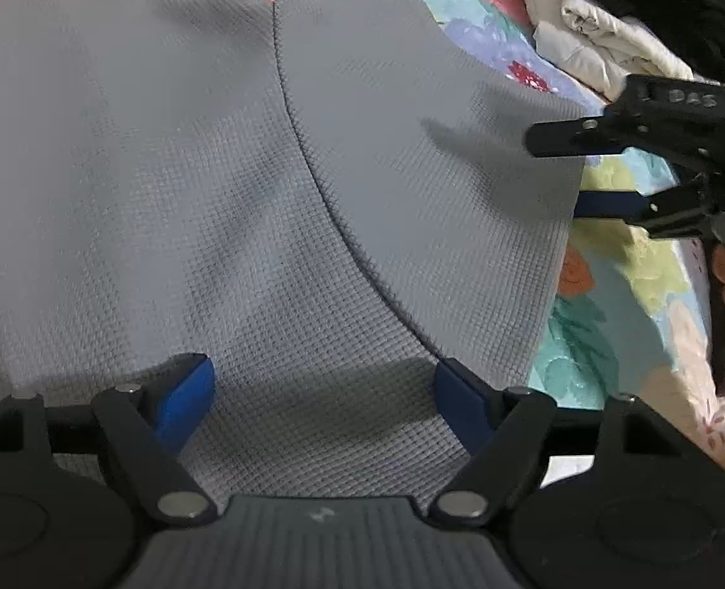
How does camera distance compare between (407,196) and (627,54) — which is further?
(627,54)

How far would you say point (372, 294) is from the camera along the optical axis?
0.176m

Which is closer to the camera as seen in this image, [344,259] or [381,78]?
[344,259]

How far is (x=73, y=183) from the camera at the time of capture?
0.151m

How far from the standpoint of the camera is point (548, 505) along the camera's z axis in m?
0.063

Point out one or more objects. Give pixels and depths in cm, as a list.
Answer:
- grey waffle-knit garment (136, 130): 17.3 cm

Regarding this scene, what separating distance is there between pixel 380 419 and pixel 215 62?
0.587 ft

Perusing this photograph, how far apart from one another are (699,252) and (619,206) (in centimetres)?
16.4

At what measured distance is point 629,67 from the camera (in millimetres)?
357

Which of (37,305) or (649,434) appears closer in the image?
(649,434)

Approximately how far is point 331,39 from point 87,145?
0.147 m

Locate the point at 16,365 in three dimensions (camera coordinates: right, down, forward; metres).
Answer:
(-0.108, 0.024, 0.121)

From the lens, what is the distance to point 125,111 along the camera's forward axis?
0.175m

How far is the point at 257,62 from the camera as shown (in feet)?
0.694

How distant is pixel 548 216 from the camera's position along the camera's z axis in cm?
22.6

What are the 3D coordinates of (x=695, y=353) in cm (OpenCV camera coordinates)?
(22.5, 4.3, 26.3)

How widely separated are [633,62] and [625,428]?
1.340ft

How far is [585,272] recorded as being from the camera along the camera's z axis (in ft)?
0.814
